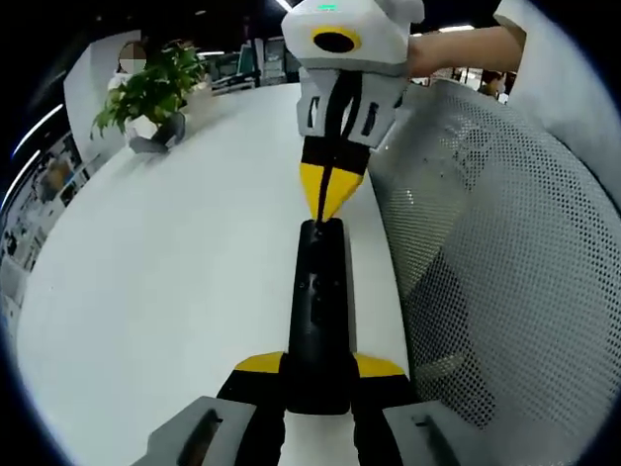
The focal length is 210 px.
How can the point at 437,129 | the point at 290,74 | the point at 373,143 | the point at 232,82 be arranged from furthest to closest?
the point at 290,74, the point at 232,82, the point at 437,129, the point at 373,143

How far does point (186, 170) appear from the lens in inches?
12.52

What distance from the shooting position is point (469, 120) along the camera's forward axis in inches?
5.25

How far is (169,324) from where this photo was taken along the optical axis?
136 millimetres

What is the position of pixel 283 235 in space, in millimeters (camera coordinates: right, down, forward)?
(-25, 3, 195)

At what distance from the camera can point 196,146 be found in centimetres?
39.9

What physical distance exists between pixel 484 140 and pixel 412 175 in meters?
0.090

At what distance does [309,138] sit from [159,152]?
0.451m

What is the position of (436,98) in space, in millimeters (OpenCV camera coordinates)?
(137, -156, 166)

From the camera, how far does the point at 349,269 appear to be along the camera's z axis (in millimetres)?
165

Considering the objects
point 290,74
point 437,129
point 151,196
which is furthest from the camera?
point 290,74

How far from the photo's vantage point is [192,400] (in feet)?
0.310

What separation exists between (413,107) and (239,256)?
25.9cm

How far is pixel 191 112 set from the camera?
0.466 metres

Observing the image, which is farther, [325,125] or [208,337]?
[325,125]

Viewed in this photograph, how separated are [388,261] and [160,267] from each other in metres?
0.224

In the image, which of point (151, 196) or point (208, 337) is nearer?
point (208, 337)

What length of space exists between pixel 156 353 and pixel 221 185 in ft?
0.723

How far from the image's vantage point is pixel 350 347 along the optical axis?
0.118 m

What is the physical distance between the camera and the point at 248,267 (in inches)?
6.79

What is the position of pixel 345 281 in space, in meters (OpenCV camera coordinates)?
(0.025, 0.034, 0.144)

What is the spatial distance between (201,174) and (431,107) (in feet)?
1.102
